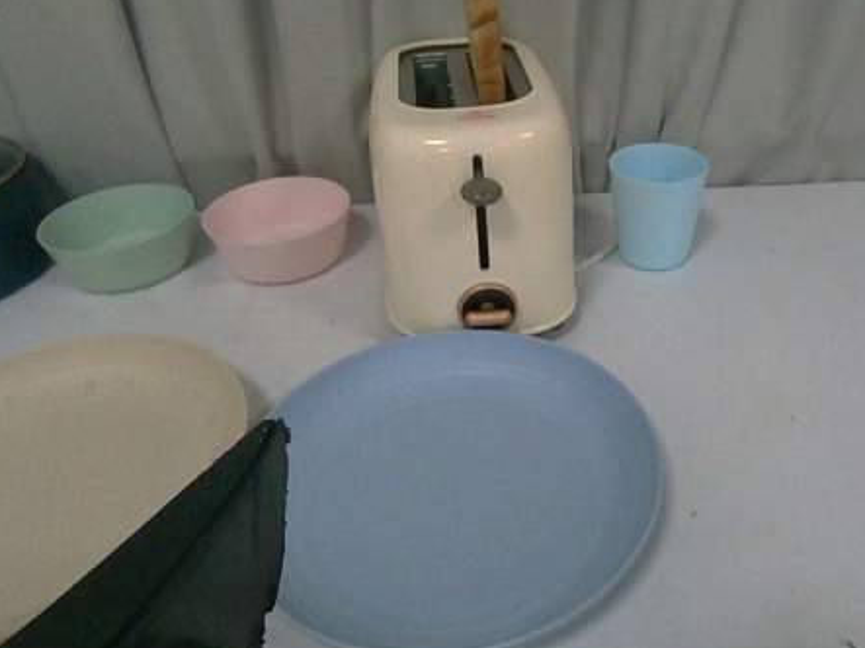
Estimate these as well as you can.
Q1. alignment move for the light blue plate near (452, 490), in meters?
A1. Left by 0.041 m and down by 0.262 m

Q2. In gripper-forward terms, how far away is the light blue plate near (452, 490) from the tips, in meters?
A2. 0.230 m

